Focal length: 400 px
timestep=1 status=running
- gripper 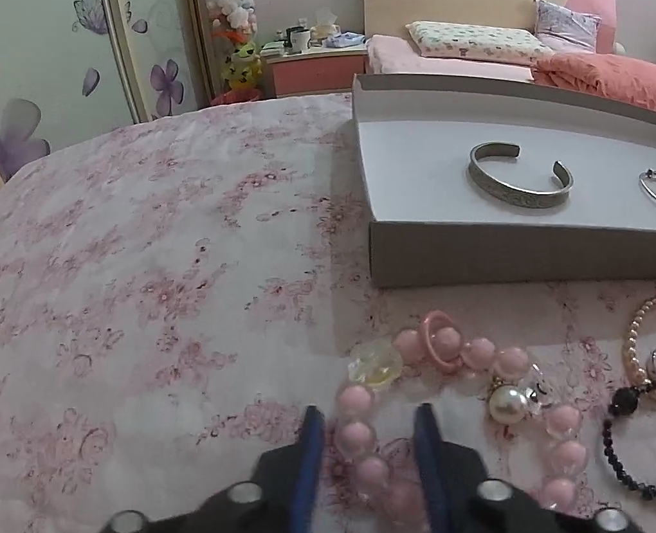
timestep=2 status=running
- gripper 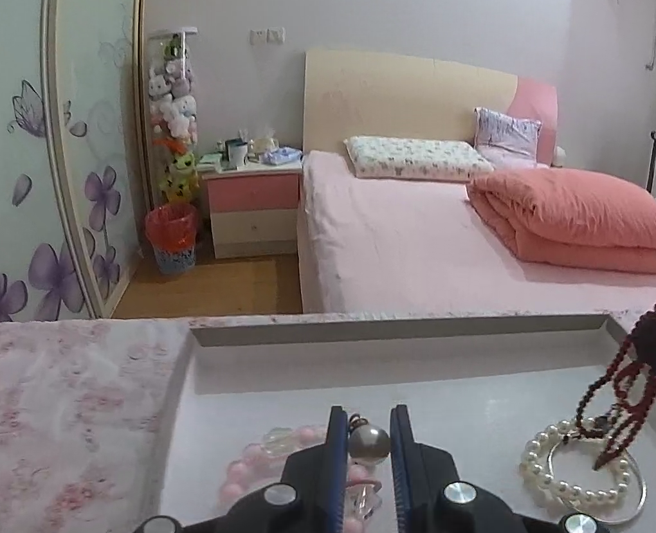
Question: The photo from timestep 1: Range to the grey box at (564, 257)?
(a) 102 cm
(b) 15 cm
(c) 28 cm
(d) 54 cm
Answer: b

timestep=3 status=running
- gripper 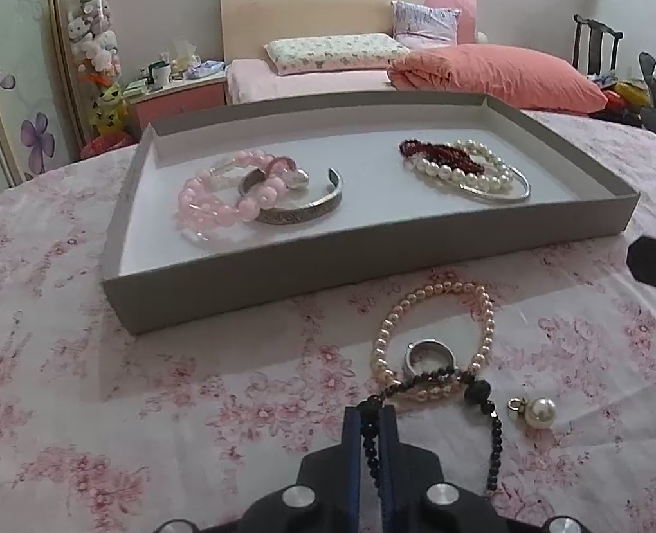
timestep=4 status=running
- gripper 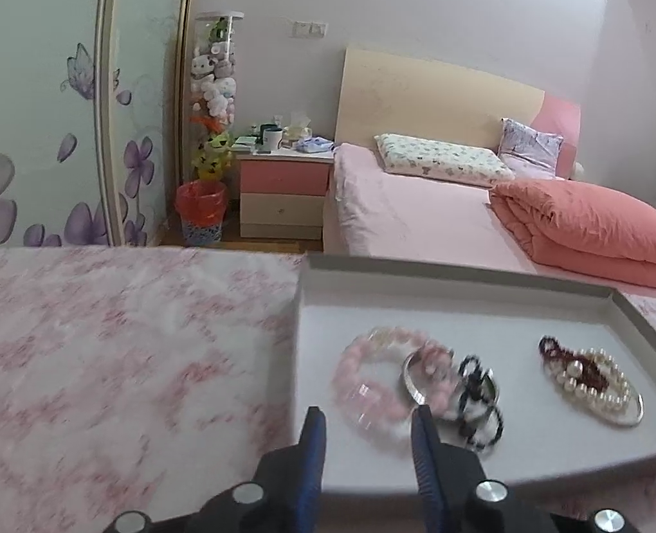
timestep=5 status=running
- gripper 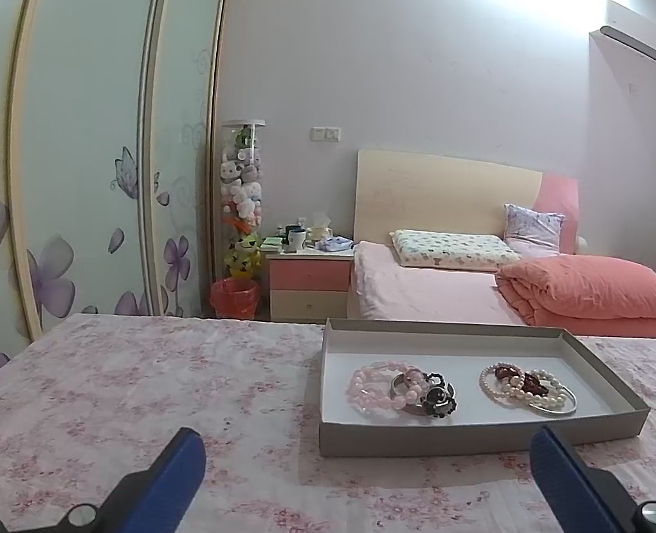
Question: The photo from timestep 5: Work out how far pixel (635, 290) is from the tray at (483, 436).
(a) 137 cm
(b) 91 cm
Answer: a

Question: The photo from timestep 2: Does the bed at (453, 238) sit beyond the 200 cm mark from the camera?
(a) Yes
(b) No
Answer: b

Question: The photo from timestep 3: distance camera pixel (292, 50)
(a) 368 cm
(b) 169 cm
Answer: b

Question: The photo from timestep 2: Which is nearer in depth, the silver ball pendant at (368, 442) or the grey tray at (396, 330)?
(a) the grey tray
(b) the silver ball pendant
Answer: b

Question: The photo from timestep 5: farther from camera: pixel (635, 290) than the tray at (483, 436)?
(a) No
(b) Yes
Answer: b

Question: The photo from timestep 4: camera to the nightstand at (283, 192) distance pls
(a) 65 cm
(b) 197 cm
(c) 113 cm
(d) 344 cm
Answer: b

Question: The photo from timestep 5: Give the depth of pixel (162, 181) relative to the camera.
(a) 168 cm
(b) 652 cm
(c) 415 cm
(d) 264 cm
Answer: a

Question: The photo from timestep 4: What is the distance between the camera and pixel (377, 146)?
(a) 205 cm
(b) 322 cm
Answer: a

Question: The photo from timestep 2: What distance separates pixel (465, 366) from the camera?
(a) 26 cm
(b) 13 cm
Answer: a

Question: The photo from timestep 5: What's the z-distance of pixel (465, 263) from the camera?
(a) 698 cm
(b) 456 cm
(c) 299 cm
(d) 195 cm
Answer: d

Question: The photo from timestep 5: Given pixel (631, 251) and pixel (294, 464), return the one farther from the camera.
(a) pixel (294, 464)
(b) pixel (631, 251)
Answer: b

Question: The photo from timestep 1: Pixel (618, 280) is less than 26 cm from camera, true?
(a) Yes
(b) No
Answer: a

